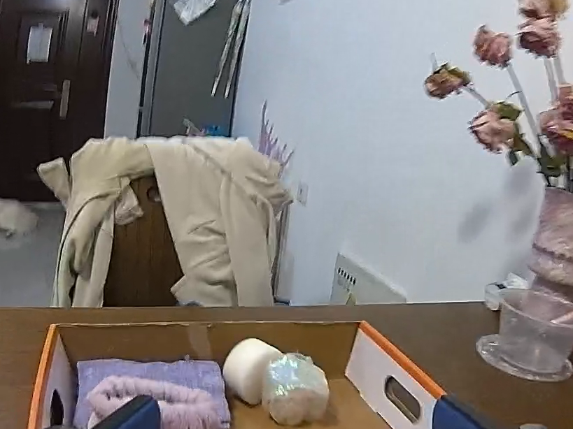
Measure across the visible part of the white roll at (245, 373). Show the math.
Real size ≈ 5.9 cm
Endpoints: (235, 396), (261, 340)
Size in the image = √((261 - 235)² + (396 - 340)²) = 62 px
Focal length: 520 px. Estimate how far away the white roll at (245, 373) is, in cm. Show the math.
Distance = focal length × real size / size in the image = 520 × 5.9 / 62 = 49.5 cm
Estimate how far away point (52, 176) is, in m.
1.100
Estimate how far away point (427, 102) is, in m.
1.288
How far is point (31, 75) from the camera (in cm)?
392.7
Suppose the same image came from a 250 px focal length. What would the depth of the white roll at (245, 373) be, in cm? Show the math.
Distance = focal length × real size / size in the image = 250 × 5.9 / 62 = 23.8 cm
